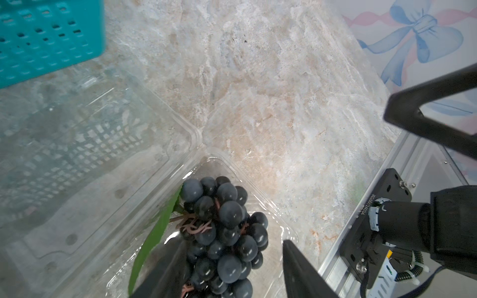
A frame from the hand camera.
**Which way is the open punnet at column 217, row 165, left or right of the gripper jaws?**
left

**How far must the arm move sideways so the gripper is aligned with the lid at column 77, row 155? (in inches)**
left 6.1 inches

**The lid at column 77, row 155: how far in front of the fingers, along the direction the hand points? (in inches)**
3.3 inches

**How far forward must the end effector still travel before its fingertips draw level with the open punnet at column 217, row 165? (in inches)**
4.7 inches

